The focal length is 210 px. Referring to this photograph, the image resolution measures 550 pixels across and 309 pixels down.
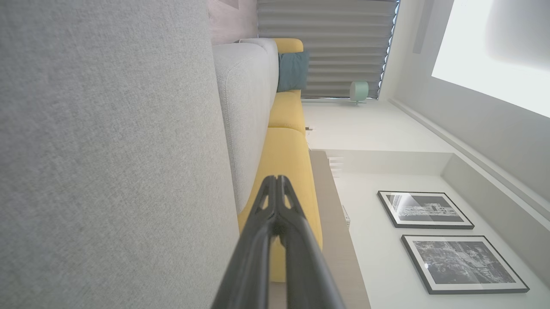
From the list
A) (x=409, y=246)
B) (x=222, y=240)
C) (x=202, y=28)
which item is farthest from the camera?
(x=409, y=246)

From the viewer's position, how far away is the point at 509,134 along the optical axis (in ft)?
5.59

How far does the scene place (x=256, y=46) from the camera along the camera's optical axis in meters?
1.32

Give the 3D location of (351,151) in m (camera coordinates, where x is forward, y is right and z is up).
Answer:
(2.107, 0.771, 0.128)

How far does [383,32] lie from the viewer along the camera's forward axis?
10.529 feet

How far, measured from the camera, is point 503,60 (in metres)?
1.82

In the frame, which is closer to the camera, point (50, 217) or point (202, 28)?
point (50, 217)

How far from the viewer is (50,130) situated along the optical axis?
10.9 cm

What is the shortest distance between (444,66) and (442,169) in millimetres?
1387

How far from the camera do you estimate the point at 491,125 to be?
1873mm

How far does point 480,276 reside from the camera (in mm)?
1212

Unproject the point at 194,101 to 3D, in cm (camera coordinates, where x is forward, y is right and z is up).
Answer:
(27.6, -10.7, 8.2)

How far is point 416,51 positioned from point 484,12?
105.8 cm

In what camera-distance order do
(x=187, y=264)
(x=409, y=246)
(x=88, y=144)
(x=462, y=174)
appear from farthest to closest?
(x=462, y=174) > (x=409, y=246) > (x=187, y=264) > (x=88, y=144)

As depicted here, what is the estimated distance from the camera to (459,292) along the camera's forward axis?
1150 mm

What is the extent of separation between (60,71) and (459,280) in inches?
70.61

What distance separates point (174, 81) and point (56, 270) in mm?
190

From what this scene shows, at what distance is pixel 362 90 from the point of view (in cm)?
317.9

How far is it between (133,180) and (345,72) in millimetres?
3922

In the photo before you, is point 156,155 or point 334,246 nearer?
point 156,155

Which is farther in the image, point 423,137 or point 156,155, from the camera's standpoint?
point 423,137

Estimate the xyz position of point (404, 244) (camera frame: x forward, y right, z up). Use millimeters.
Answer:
(1455, 916, -571)

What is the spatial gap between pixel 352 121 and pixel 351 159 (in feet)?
2.81
